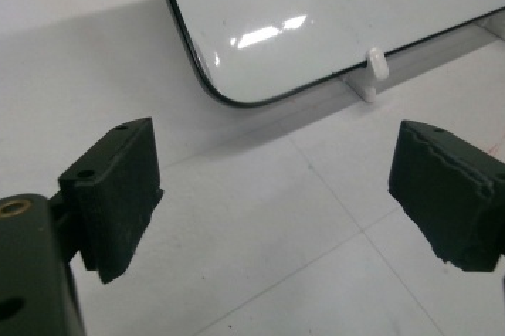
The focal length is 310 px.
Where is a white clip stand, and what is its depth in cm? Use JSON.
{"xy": [362, 78], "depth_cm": 21.9}
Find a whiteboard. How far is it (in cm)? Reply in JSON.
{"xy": [273, 43], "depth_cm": 18.4}
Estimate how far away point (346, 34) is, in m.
0.201
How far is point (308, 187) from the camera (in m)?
0.189
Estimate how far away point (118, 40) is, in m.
0.256
